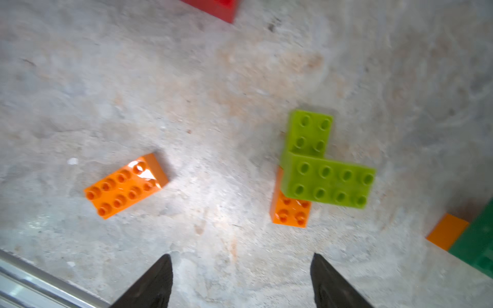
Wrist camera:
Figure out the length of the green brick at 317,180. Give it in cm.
6.7 centimeters
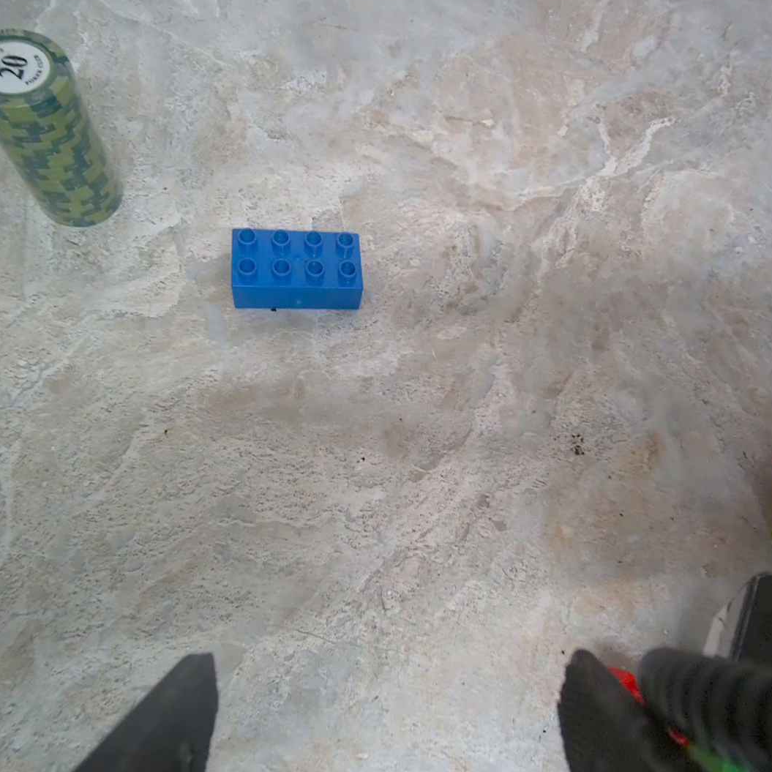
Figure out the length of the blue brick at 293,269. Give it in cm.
6.0 centimeters
